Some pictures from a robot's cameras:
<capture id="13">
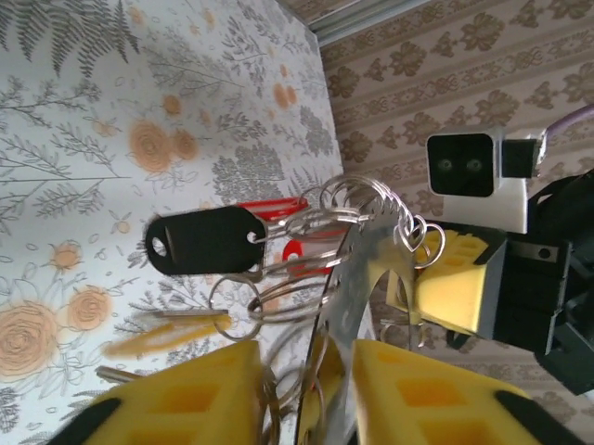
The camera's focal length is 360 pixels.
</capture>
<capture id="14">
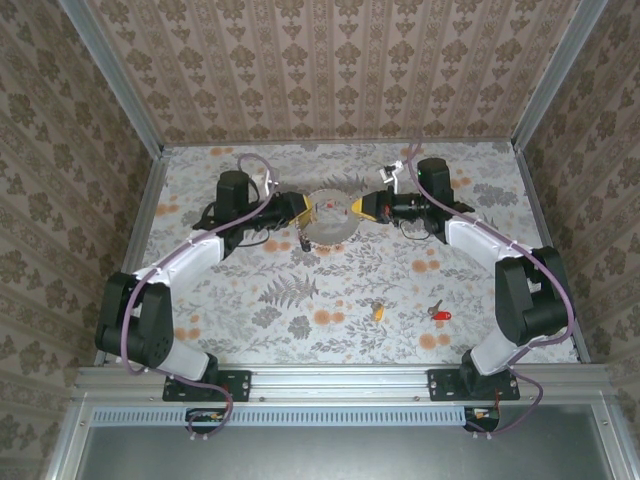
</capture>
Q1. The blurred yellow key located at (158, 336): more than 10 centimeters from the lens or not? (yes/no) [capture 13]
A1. Yes

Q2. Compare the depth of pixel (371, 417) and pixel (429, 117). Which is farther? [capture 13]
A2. pixel (429, 117)

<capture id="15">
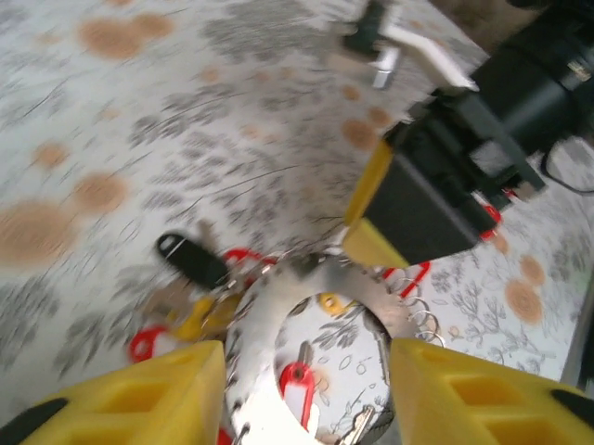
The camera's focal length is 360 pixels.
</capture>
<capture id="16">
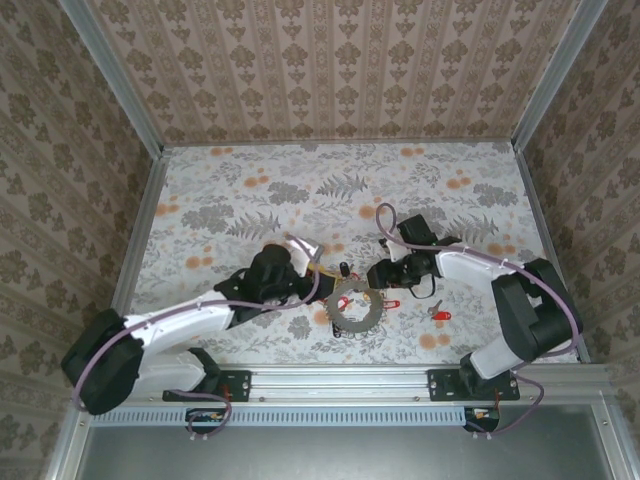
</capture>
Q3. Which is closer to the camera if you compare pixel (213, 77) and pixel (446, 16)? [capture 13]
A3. pixel (213, 77)

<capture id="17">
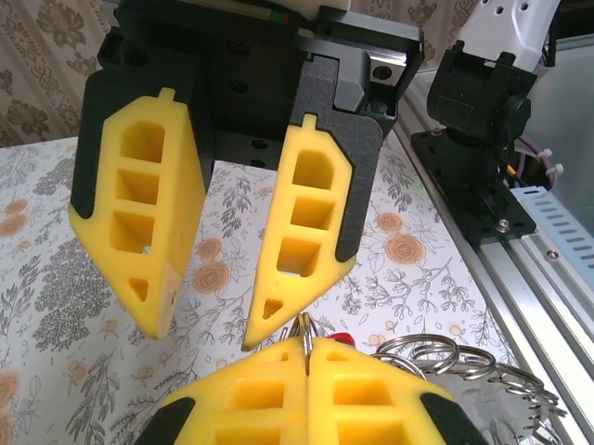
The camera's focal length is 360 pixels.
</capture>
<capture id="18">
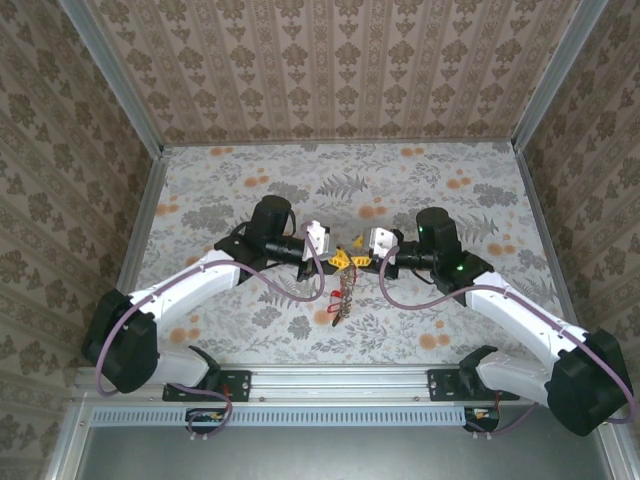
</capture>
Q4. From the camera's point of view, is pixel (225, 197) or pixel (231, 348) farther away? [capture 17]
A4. pixel (225, 197)

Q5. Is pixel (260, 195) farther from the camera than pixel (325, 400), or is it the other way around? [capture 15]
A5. pixel (260, 195)

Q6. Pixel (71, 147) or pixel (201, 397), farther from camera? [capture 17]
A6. pixel (71, 147)

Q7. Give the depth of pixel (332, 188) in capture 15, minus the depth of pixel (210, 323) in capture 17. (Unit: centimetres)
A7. -5.0

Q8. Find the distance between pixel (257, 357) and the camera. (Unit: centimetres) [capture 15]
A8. 19.1

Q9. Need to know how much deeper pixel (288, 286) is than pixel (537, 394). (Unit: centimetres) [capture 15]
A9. 15.7

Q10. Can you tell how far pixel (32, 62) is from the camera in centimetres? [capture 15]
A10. 24.4

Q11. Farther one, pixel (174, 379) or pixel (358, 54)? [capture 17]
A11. pixel (174, 379)

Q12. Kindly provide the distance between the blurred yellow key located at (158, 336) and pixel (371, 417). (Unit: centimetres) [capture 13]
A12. 25.8

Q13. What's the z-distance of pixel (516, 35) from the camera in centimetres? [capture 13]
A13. 62.8

